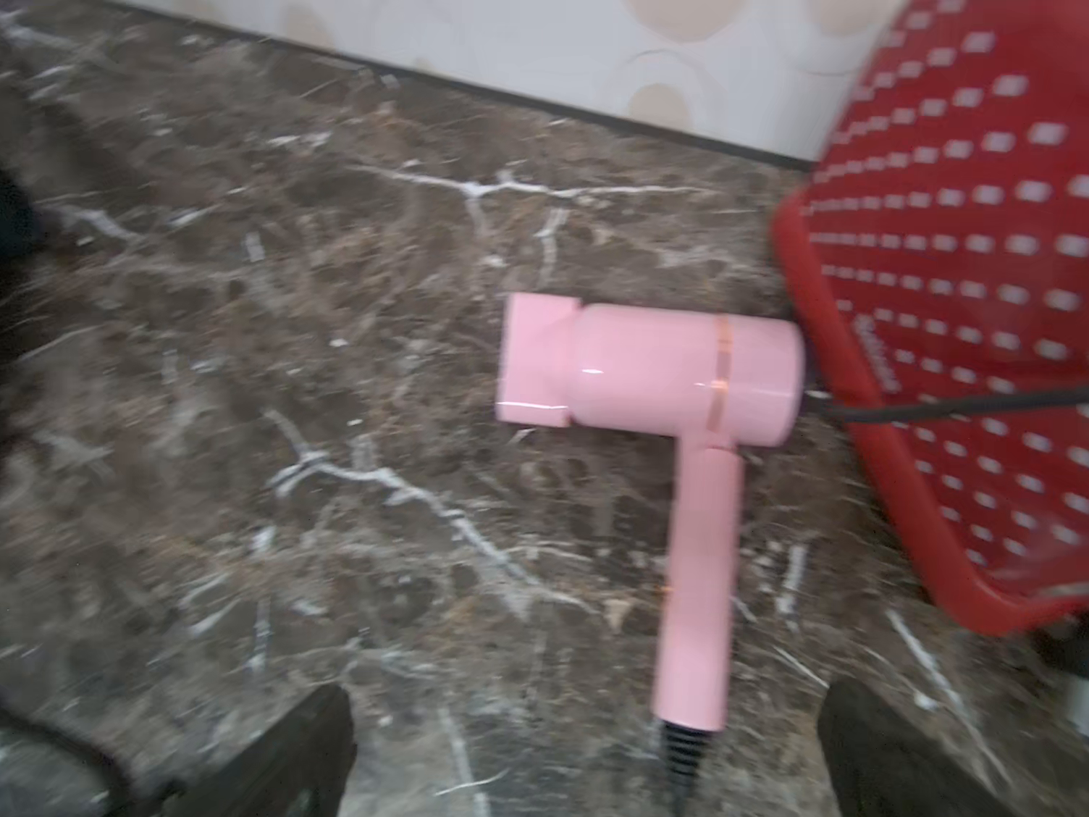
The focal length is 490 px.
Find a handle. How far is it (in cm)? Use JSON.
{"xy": [702, 547], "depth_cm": 24.0}
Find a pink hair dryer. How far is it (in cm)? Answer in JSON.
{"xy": [698, 378], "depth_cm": 24.9}
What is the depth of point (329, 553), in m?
0.269
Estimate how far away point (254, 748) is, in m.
0.076
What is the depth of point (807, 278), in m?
0.311
